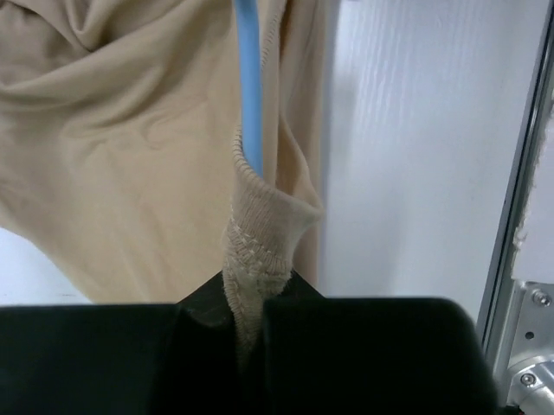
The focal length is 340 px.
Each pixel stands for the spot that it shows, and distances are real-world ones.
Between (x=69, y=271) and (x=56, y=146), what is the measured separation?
0.335 ft

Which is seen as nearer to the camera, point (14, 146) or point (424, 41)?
point (424, 41)

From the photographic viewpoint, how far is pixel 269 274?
9.2cm

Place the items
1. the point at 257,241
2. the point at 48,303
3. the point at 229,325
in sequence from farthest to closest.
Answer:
the point at 48,303
the point at 257,241
the point at 229,325

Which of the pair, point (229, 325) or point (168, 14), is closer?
point (229, 325)

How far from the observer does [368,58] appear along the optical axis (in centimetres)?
23.9

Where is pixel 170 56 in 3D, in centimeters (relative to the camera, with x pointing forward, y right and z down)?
(23.3, -7.6, -10.5)

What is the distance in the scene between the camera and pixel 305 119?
0.24m

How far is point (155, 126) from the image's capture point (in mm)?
252

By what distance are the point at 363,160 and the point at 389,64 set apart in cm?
6.9

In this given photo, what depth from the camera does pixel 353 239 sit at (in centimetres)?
26.1

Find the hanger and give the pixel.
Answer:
[249,86]

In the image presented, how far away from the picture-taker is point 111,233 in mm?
269

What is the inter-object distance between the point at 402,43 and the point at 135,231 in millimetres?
241

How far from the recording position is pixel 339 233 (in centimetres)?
26.2

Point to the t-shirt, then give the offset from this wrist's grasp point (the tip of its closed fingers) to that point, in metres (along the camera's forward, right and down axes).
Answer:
(131,147), offset (0.107, -0.106, -0.065)

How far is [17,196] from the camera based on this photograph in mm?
268

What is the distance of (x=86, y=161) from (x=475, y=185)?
0.29m

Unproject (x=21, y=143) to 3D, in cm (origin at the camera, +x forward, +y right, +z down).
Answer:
(25.9, -20.0, -4.9)
